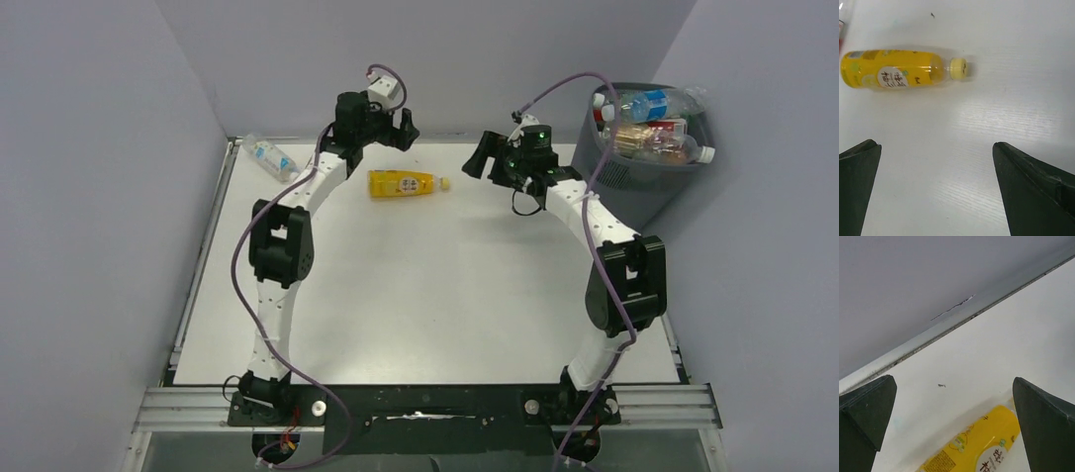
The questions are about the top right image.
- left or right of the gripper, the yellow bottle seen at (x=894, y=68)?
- Left
